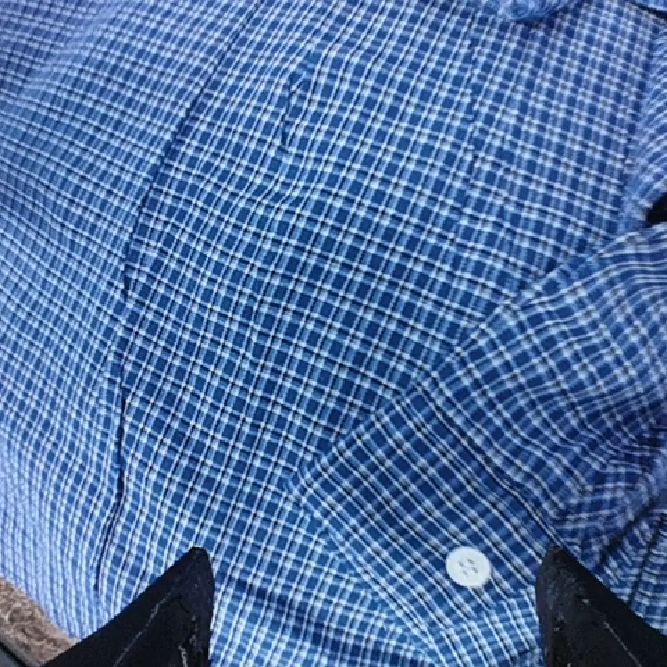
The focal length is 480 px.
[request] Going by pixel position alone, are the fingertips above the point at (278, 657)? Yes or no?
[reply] yes
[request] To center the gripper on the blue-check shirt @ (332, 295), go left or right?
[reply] left
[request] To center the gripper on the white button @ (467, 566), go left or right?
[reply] right
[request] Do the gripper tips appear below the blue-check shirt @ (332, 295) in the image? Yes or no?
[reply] yes
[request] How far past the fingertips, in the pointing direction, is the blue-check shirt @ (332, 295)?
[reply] approximately 0.067 m
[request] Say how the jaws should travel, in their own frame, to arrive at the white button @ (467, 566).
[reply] right by 0.028 m; down by 0.033 m; forward by 0.026 m
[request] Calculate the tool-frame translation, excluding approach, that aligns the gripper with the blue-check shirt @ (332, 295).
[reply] left by 0.013 m; up by 0.038 m
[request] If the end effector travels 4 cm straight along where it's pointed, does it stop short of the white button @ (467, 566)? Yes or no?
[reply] no
